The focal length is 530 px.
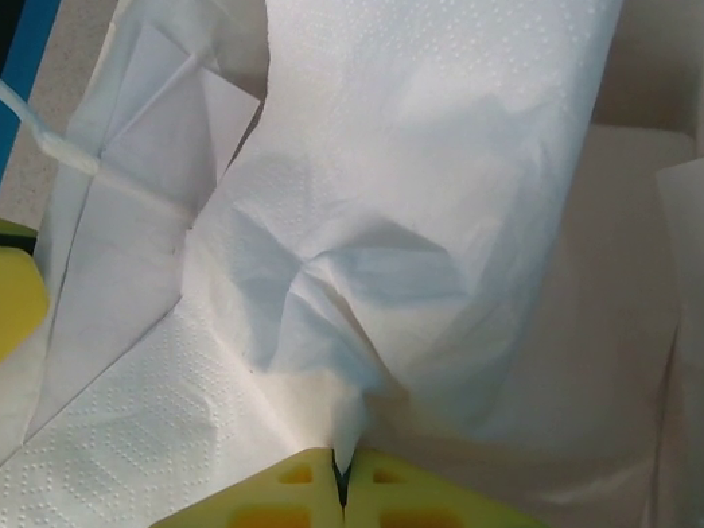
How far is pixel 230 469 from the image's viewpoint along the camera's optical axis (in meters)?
0.107

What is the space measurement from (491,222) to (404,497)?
0.044 m

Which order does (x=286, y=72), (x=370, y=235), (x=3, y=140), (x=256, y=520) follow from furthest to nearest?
1. (x=3, y=140)
2. (x=286, y=72)
3. (x=370, y=235)
4. (x=256, y=520)

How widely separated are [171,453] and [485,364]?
7.0 centimetres

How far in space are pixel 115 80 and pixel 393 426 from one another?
100mm

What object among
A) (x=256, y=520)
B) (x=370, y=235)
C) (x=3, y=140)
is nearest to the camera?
(x=256, y=520)

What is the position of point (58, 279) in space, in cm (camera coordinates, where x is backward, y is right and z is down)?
(-12.0, -6.8, 0.4)

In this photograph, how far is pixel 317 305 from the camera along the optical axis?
89mm

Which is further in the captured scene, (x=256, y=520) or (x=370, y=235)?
(x=370, y=235)

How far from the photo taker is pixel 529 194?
0.083 m

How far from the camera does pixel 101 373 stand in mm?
120

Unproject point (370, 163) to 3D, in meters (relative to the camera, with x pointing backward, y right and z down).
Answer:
(-0.096, 0.003, -0.018)

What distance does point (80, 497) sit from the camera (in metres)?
0.110

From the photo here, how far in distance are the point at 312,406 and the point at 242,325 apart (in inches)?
1.00

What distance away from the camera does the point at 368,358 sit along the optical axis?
0.280 ft

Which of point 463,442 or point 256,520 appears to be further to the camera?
point 463,442

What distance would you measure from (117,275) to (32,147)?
50.6 centimetres

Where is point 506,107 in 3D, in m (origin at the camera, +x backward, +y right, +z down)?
(-0.083, 0.024, -0.024)

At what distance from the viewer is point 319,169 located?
0.341 ft

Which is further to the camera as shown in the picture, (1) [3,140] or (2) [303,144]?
(1) [3,140]

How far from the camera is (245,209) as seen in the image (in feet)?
0.371

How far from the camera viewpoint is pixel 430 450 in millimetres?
98

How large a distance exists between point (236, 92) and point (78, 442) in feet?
0.320
